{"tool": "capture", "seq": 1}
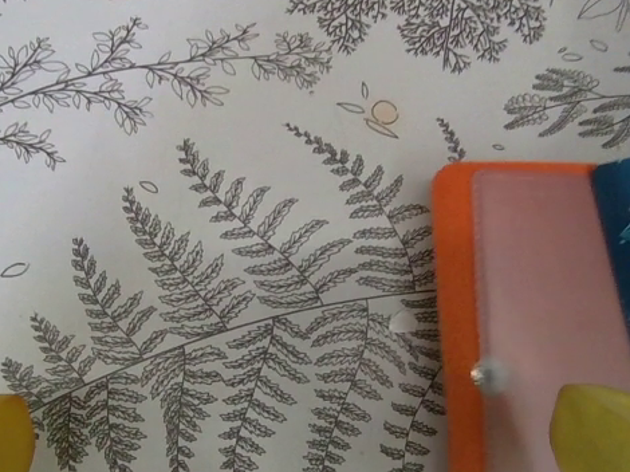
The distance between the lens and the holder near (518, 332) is 12.8 cm.
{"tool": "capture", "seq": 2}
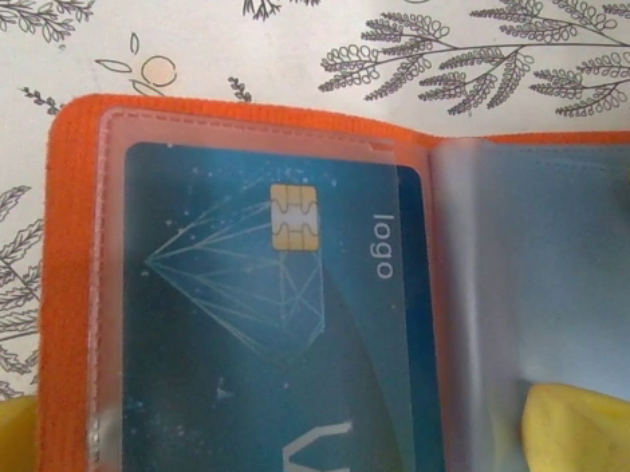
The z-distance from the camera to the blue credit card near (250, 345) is 7.9 cm.
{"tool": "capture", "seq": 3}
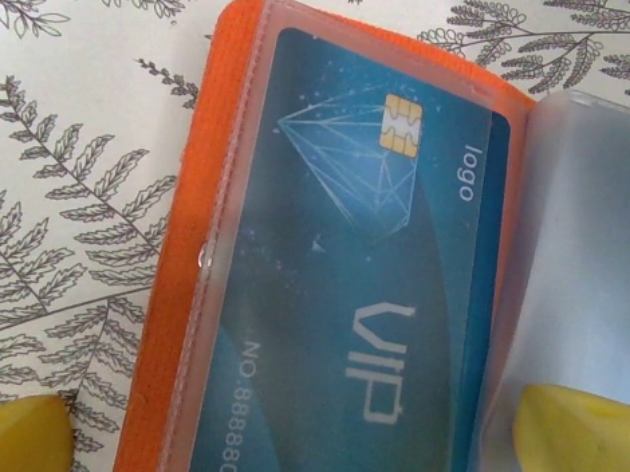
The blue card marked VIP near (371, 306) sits 9.1 cm from the camera.
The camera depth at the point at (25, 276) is 9.9 cm.
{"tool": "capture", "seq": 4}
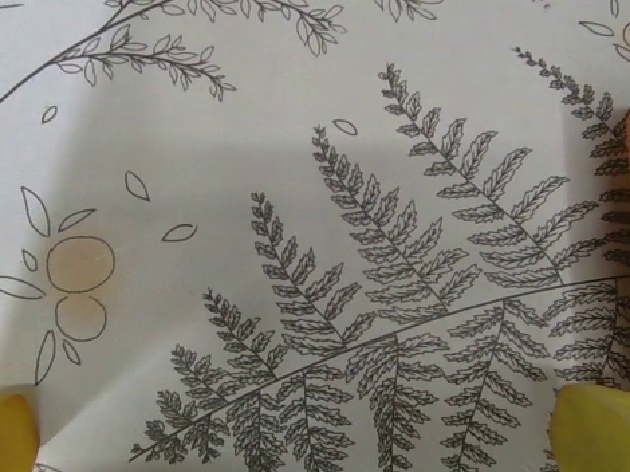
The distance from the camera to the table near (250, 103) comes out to 10.3 cm.
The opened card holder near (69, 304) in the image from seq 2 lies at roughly 7.1 cm from the camera.
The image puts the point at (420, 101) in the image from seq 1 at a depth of 15.1 cm.
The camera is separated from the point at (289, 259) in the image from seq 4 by 10.2 cm.
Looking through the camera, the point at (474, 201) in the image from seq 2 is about 10.0 cm away.
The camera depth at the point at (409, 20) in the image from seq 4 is 10.9 cm.
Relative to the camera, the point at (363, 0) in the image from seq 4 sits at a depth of 10.8 cm.
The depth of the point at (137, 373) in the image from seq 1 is 12.5 cm.
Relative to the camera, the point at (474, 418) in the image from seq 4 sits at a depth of 10.5 cm.
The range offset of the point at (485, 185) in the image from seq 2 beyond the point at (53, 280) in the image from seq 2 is 3.0 cm.
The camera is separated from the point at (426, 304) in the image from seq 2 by 9.6 cm.
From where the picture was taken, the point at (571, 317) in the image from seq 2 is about 10.3 cm away.
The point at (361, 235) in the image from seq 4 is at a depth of 10.5 cm.
